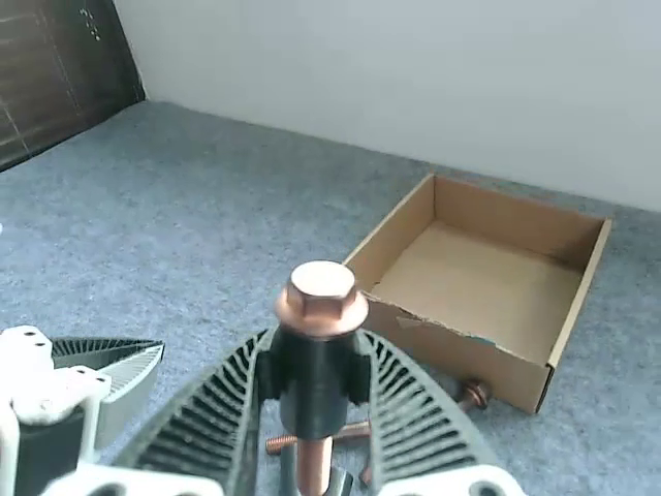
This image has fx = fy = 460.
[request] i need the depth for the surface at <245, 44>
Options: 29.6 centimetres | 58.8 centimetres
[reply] 58.8 centimetres
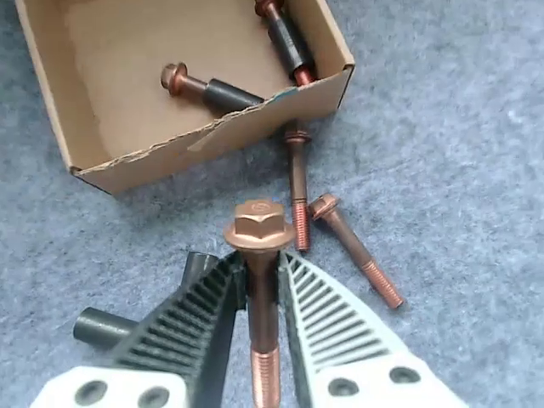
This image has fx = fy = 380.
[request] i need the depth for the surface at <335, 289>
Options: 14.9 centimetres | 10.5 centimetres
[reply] 10.5 centimetres
